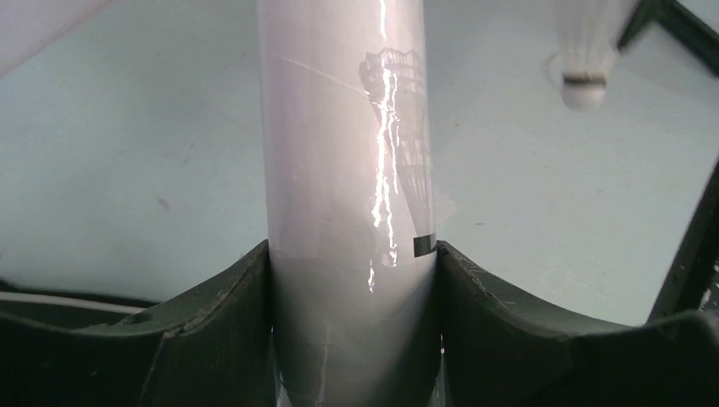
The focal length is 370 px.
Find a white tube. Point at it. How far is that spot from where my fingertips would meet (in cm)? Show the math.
Where the fingertips would meet: at (357, 248), depth ≈ 14.9 cm
White tube: at (350, 218), depth ≈ 10.6 cm
Forward = object depth - fingertip depth = 10.6 - 14.9 = -4.3 cm
Right of the fingertips ≈ -0.2 cm
Down from the fingertips ≈ -1.4 cm
Total distance = sqrt(forward^2 + right^2 + down^2) = sqrt((-4.3)^2 + (-0.2)^2 + (-1.4)^2) = 4.5 cm
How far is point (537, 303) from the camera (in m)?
0.084
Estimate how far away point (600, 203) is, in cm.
37.0
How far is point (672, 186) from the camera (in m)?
0.378
